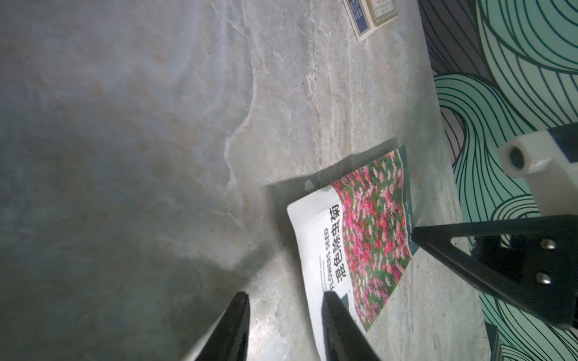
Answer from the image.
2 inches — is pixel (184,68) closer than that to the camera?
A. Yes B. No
B
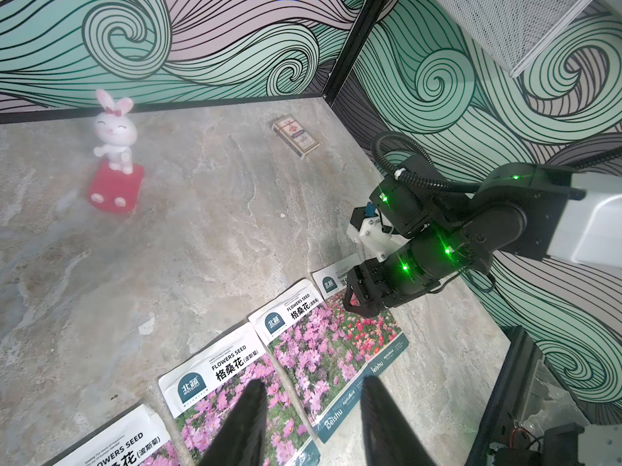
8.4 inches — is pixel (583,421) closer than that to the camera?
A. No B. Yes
A
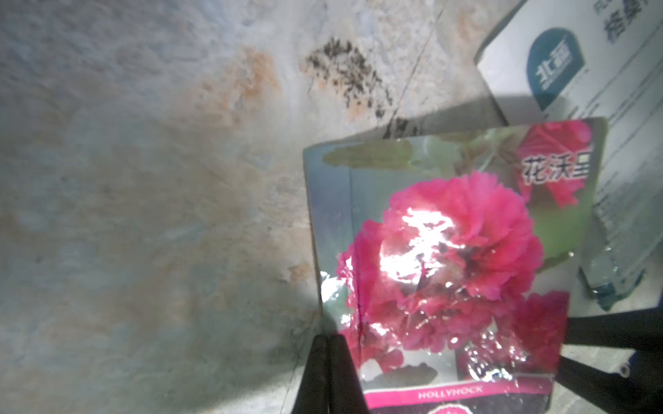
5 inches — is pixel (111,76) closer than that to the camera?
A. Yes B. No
A
